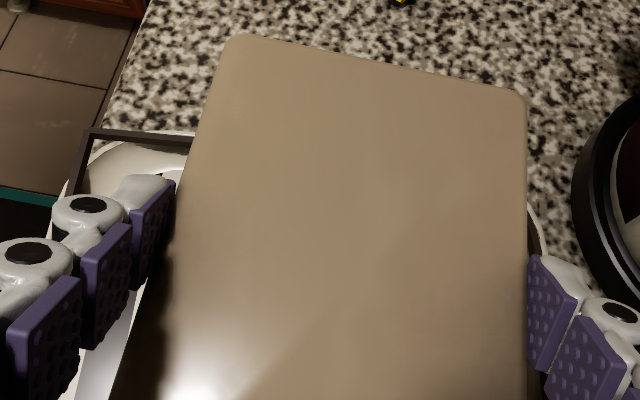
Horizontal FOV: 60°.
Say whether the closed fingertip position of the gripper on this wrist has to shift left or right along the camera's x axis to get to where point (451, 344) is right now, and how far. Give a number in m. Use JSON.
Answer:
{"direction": "right", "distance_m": 0.026}

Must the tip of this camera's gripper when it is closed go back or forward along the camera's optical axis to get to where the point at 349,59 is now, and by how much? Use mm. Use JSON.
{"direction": "forward", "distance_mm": 27}

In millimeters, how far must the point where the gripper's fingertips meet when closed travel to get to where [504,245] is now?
44

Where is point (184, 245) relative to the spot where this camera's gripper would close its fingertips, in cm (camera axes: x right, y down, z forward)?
(-4.2, -0.6, -0.6)

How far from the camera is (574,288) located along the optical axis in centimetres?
13.6

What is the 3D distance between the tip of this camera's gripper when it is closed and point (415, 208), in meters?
0.026

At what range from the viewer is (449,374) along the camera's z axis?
0.136m

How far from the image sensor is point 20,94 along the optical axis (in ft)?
4.392

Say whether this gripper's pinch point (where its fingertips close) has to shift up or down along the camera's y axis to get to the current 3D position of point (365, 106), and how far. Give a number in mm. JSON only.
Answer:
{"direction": "up", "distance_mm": 46}

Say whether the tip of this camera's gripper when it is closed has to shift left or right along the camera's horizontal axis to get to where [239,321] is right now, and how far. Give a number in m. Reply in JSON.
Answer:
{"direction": "left", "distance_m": 0.027}

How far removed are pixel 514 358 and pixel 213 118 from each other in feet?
0.344

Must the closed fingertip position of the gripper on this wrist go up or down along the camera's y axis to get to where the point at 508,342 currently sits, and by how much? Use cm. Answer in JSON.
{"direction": "down", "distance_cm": 1.9}

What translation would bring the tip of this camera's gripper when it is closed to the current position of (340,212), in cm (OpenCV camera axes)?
(-0.2, -1.4, 0.3)

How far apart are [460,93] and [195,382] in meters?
0.116

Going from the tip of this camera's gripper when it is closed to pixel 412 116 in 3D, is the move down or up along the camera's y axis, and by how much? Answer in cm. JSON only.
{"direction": "up", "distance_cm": 4.3}

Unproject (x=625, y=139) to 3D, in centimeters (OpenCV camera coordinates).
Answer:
(16.4, -3.2, 29.5)

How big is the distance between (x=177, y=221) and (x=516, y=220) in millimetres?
94

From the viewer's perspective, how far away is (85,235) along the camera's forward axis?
0.113 metres

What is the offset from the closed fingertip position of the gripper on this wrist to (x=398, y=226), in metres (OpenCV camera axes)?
(0.014, -0.010, 0.003)

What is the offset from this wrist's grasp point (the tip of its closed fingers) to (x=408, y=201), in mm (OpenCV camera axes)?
(18, -17, 7)
